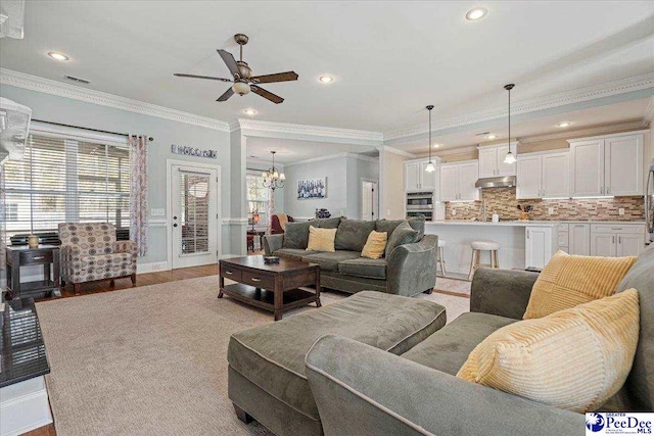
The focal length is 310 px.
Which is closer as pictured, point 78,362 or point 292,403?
point 292,403

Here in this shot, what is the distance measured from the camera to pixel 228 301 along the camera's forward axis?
3.63 m

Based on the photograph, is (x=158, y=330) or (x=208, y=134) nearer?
(x=158, y=330)

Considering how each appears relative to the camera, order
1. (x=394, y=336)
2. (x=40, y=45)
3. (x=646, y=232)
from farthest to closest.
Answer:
(x=646, y=232) → (x=40, y=45) → (x=394, y=336)

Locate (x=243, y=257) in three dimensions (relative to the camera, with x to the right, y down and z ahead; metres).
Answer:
(-1.07, 0.51, 3.99)

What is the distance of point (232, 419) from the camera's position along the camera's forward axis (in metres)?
1.60

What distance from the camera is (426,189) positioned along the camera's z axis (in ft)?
24.2

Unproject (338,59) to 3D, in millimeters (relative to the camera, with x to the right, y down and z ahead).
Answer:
(144, -1936, 3787)

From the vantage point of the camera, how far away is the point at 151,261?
5484 millimetres

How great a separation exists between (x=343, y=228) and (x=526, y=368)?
4086mm

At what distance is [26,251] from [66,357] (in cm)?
239

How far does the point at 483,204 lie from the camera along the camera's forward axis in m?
6.92

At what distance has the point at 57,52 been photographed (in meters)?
3.65

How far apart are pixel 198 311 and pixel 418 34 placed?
3723 mm

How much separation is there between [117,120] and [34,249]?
2.35 m

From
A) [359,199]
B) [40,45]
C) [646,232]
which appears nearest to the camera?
[40,45]

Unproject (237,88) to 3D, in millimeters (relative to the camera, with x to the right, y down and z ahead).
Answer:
(-930, -1350, 3223)

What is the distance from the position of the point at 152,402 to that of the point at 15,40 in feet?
13.6

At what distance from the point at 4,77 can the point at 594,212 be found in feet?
31.3

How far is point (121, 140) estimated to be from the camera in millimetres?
5125

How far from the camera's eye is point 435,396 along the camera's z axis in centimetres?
70

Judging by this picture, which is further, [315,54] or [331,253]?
[331,253]

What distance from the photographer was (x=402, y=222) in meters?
4.06
